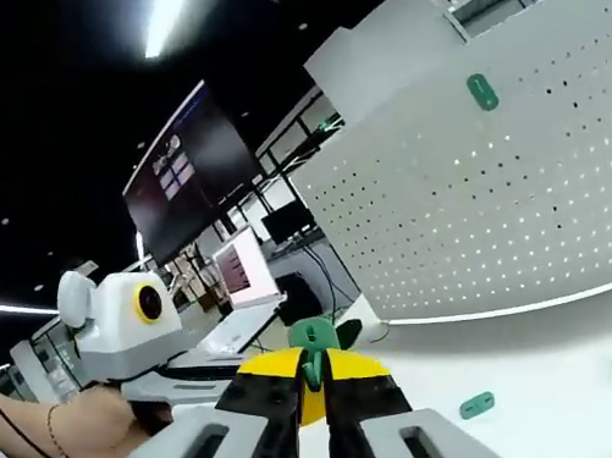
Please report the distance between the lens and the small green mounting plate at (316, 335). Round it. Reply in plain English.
It's about 12 cm away.

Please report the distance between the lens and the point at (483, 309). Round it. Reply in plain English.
It's about 34 cm away.

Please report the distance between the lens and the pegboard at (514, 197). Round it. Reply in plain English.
It's about 24 cm away.

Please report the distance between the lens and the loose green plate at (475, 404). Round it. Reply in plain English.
It's about 21 cm away.

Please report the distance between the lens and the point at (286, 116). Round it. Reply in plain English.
It's about 414 cm away.

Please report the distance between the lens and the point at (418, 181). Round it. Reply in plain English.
It's about 33 cm away.

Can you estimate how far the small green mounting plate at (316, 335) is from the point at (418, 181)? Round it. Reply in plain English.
28 cm

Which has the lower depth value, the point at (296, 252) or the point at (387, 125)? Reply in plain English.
the point at (387, 125)

